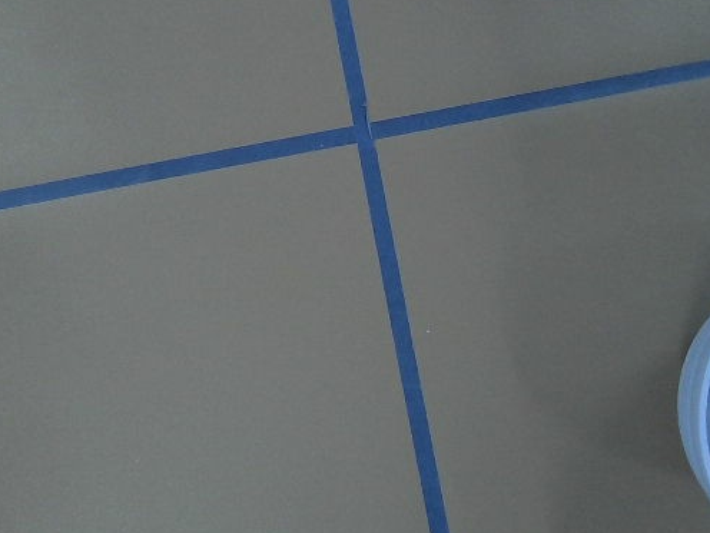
Find the distance between pixel column 398, row 102 and the camera. Give it in cm.

About 36.7 centimetres from the camera.

What is the depth value of pixel column 603, row 158? Give it in cm.

About 36.5 centimetres.

Range to pixel column 166, row 477? Give it in cm.

Close to 36.1 centimetres.

What depth would a depth sensor at the camera report for pixel column 52, row 351? Give it in cm.

It's about 36.4 centimetres away.

Need depth of pixel column 185, row 436 from the camera. Give it in cm.

Close to 36.2 centimetres.

Tell me the distance from the camera to pixel column 146, row 52. Give it in cm.

About 36.9 centimetres from the camera.

